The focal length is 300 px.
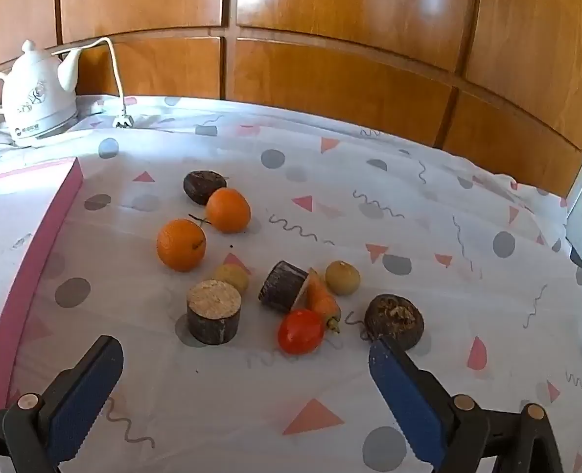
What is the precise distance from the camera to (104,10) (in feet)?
1.16

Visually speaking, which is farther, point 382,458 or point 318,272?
point 318,272

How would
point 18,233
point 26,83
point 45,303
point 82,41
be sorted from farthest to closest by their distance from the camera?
point 82,41, point 26,83, point 18,233, point 45,303

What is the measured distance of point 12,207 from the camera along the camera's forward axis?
230mm

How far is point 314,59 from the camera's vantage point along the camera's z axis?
41.3 centimetres

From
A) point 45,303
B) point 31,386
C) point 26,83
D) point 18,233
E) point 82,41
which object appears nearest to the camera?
point 31,386

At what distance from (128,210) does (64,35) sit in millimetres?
498

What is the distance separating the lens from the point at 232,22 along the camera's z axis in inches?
15.26

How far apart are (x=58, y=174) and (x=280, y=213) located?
261mm

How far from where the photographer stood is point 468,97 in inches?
15.86

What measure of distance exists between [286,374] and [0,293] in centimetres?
23.2

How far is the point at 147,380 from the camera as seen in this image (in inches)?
5.82

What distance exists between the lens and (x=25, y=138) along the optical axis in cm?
35.3

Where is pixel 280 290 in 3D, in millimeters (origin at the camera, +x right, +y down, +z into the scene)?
(-7, 35, 197)

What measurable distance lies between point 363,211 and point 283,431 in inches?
9.56

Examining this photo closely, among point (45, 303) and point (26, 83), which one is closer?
point (45, 303)

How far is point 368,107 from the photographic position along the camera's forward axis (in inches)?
17.76

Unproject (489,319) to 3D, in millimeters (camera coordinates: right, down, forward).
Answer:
(193, 74, 234)

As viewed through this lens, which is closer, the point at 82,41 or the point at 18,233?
the point at 18,233

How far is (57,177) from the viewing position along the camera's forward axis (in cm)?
26.8

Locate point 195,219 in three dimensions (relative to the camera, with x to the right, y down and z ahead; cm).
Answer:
(-8.9, -1.7, 27.1)

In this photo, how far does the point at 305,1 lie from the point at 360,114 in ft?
0.67

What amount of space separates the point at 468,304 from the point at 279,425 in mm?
204
